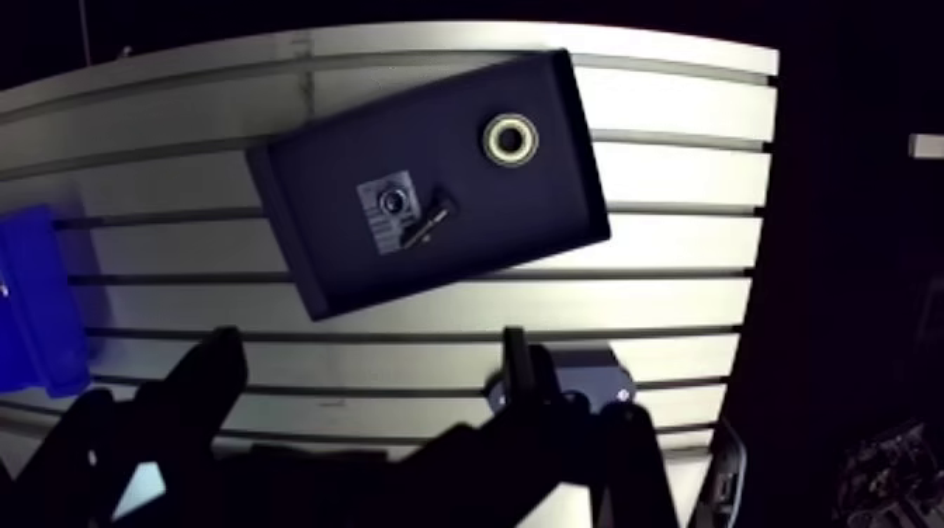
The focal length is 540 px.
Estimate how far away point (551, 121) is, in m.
0.33
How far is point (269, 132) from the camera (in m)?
0.34
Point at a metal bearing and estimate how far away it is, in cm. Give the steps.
Location: (509, 153)
Opposite edges: (483, 140), (538, 140)
Size in the image = 538 - 483 = 55 px
Actual size ≈ 3.4 cm
Depth = focal length * actual size / size in the image = 540 * 3.4 / 55 = 33.4 cm
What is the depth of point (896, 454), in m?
1.58
